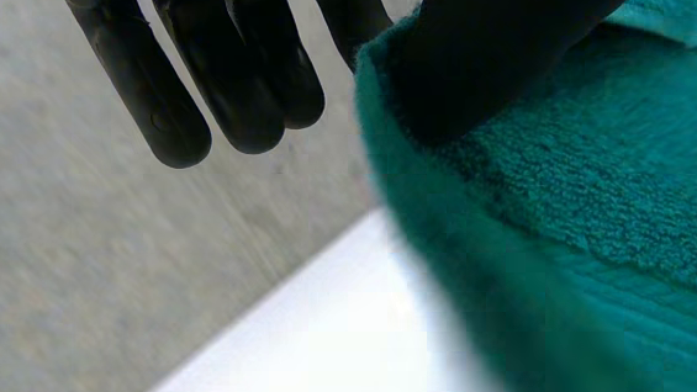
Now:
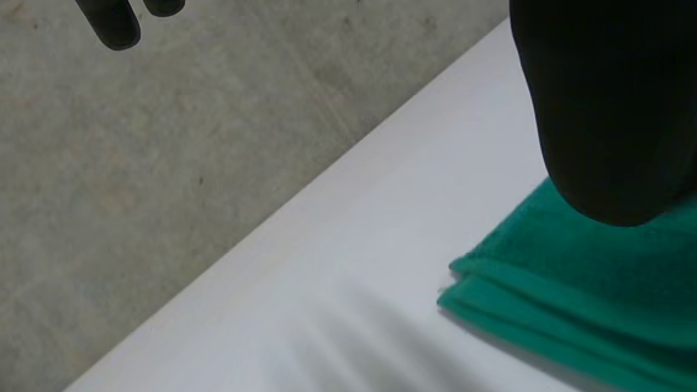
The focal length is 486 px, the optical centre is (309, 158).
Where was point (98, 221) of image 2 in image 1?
[8, 366]
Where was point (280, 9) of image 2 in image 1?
[214, 156]
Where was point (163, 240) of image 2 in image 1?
[76, 386]
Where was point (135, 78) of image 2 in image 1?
[65, 220]
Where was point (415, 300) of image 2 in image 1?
out of view
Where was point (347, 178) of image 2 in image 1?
[266, 325]
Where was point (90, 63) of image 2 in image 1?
[22, 205]
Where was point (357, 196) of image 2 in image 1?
[270, 351]
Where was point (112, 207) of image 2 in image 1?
[26, 351]
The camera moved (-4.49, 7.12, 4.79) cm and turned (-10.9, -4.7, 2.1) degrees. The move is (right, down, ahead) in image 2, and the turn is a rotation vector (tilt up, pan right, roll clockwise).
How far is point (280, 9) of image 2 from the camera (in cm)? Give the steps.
In image 1: (214, 156)
Lens distortion: small
With the camera's turn undone = (214, 156) rotated by (10.9, 4.7, -2.1) degrees = (252, 66)
Shift in y = 66 - 9 = 57 px
Pixels from centre = 66 - 158 = -92 px
Depth = (focal length * move down - pixels from centre * move ahead) / shift = (486 * 7.12 - (-92) * 4.79) / 57 = (3460.32 - (-440.68)) / 57 = 3901 / 57 = 68.4 cm
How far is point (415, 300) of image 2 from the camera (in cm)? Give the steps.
In image 1: out of view, so can't triangulate
Depth by eye ≈ 32.2 cm
